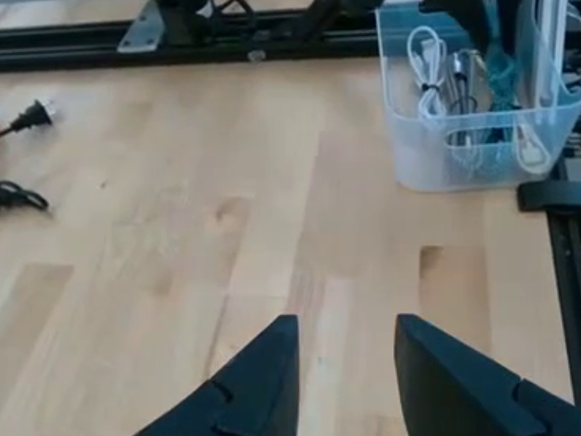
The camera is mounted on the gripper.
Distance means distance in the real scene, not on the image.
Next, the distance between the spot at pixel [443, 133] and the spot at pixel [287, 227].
5.5 inches
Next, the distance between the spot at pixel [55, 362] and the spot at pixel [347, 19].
17.7 inches
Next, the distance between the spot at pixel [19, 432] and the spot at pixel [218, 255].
7.3 inches
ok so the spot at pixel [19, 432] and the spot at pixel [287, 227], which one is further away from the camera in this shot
the spot at pixel [287, 227]
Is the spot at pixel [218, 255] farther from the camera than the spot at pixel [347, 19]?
no
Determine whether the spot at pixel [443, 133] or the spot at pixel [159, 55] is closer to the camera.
the spot at pixel [443, 133]
